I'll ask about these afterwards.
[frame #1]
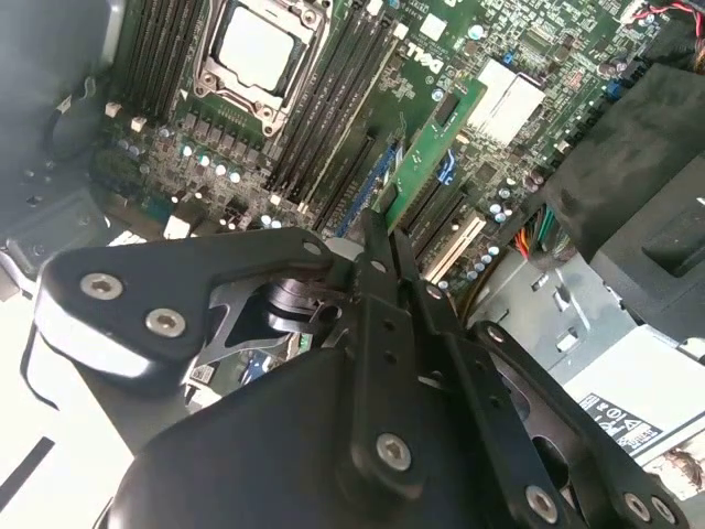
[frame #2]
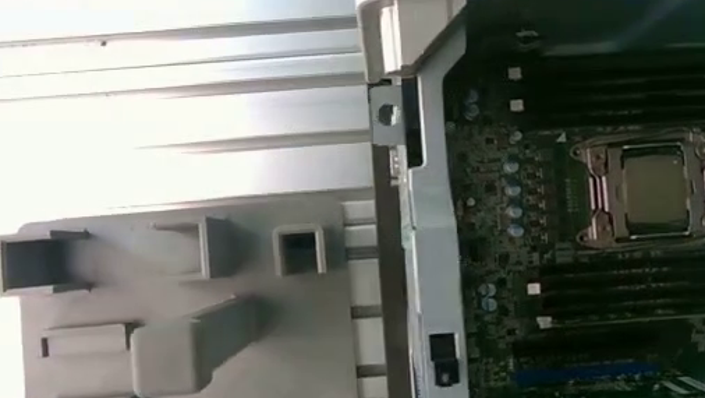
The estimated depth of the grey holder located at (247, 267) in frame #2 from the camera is 366 millimetres.
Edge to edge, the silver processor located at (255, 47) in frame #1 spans 45 millimetres.
